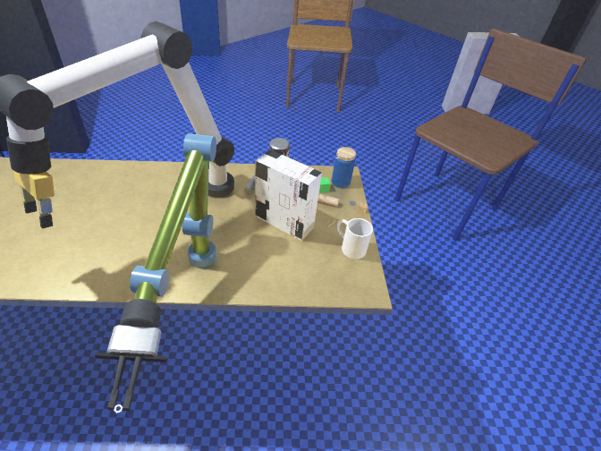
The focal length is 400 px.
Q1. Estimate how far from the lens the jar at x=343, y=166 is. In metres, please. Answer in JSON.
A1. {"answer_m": 1.30}

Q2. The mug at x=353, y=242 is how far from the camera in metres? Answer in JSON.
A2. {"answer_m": 1.10}

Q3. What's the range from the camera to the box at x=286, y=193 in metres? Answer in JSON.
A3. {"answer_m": 1.09}

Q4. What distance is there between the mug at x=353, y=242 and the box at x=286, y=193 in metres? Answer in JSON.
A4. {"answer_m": 0.22}

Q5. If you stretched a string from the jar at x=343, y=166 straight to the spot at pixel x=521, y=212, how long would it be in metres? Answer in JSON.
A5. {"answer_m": 1.53}

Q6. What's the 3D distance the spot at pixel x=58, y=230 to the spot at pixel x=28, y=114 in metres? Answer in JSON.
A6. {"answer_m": 0.50}

